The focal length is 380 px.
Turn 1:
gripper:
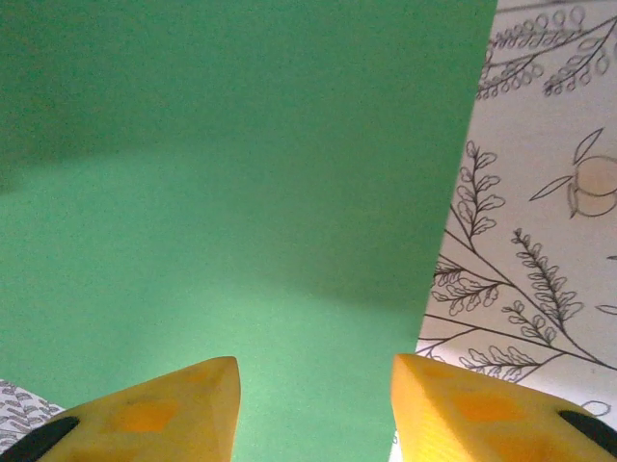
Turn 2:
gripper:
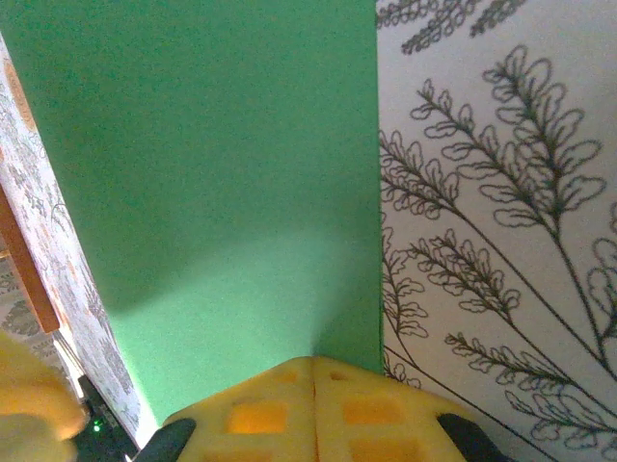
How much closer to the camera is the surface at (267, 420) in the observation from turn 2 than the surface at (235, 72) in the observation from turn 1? 1.4 inches
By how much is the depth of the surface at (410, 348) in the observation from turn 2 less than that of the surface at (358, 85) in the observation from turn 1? 1.0 inches
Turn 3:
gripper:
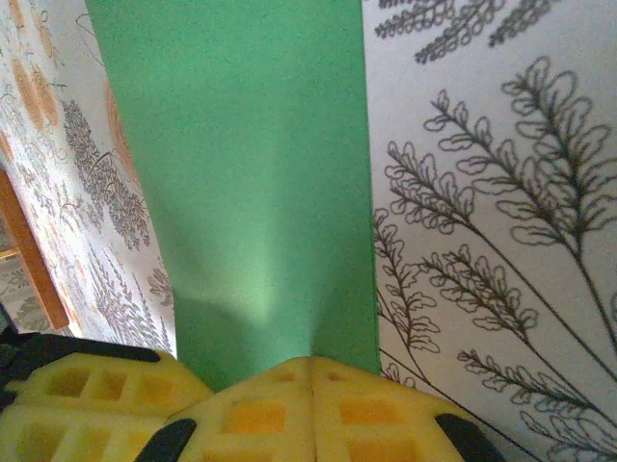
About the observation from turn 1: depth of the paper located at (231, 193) Roughly 4.5 inches
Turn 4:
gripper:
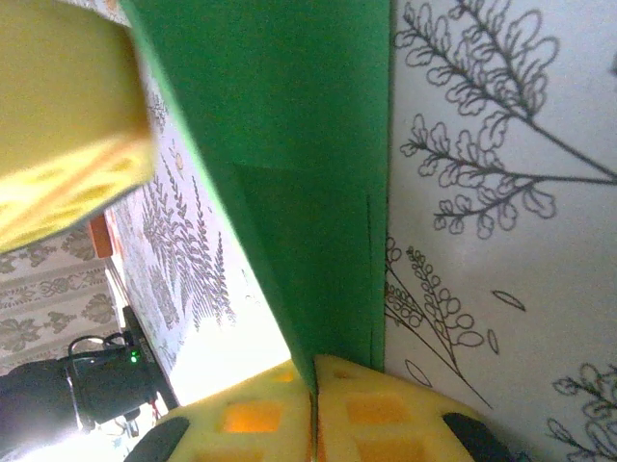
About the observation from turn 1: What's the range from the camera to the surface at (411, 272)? Roughly 4.0 inches
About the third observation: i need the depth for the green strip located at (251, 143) Roughly 3.1 inches
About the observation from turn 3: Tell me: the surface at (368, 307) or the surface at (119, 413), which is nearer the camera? The surface at (368, 307)
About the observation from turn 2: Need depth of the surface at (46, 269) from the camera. Roughly 15.8 inches
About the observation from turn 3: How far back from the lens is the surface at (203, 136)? Roughly 3.6 inches
